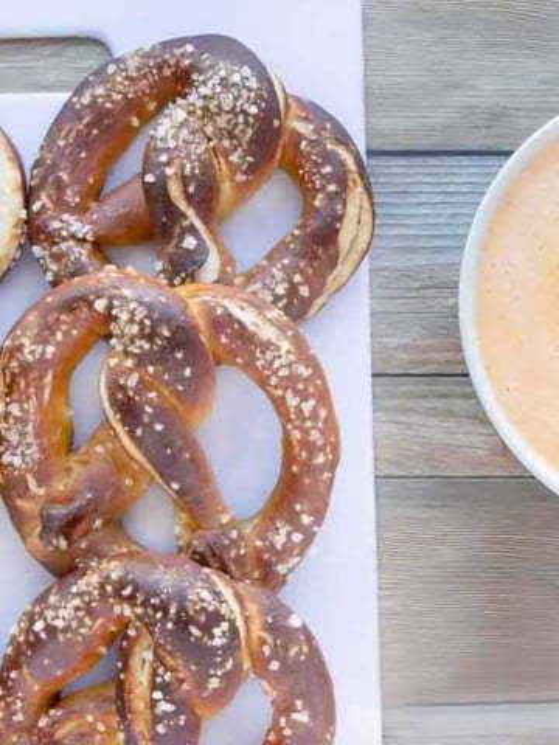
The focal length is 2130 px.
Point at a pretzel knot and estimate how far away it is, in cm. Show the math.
Pixel: (201, 173)
Endpoints: (42, 145), (371, 207)
Size in the image = √((371 - 42)² + (207 - 145)²) = 335 px
Physical size ≈ 13.0 cm
Depth = focal length × physical size / size in the image = 2130 × 13.0 / 335 = 82.7 cm
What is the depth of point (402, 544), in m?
0.856
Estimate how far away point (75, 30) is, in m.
0.852
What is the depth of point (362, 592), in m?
0.837
